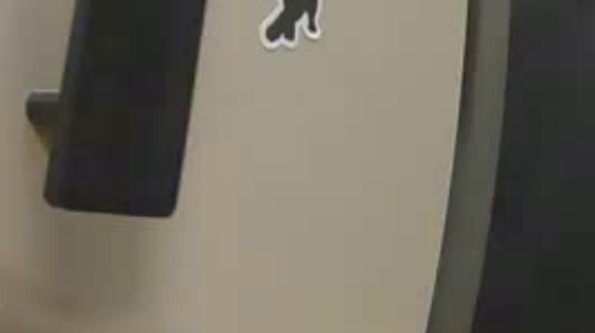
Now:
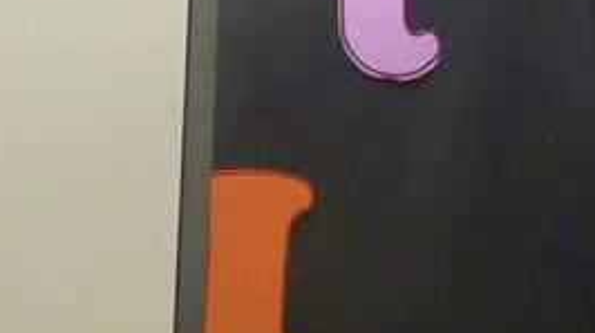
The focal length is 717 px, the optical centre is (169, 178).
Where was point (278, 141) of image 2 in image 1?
hidden
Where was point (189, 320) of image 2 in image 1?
[496, 128]
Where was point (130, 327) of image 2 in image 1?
[435, 125]
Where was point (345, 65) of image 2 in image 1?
out of view
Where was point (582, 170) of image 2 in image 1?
out of view
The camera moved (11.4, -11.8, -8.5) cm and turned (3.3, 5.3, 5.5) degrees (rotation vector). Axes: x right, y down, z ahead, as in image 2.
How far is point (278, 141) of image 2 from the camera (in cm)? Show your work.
Same point in image 1: hidden, so can't triangulate
Depth ≈ 92.7 cm
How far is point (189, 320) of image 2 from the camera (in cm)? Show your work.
Same point in image 1: (496, 128)
Lens distortion: too large to triangulate
Depth ≈ 42.1 cm
